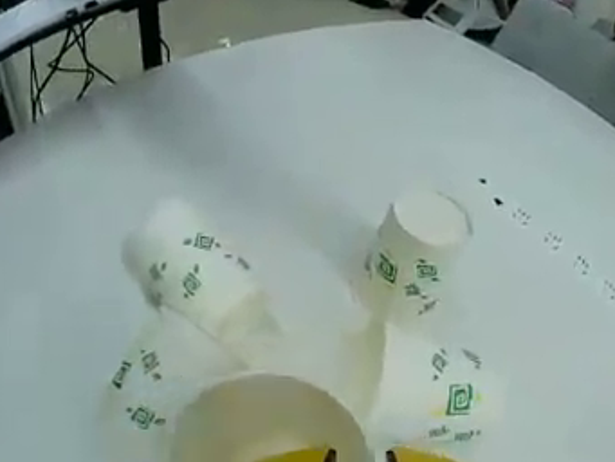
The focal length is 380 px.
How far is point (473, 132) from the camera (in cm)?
49.3
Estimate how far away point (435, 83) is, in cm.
58.2
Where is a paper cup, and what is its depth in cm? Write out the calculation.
Location: (424, 230)
Edge pixels: (376, 241), (451, 273)
Apparent span = sqrt((451 - 376)^2 + (273 - 241)^2) = 82 px
Physical span: about 5.2 cm
Distance = focal length * physical span / apparent span = 380 * 5.2 / 82 = 24.1 cm
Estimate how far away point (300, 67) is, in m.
0.53
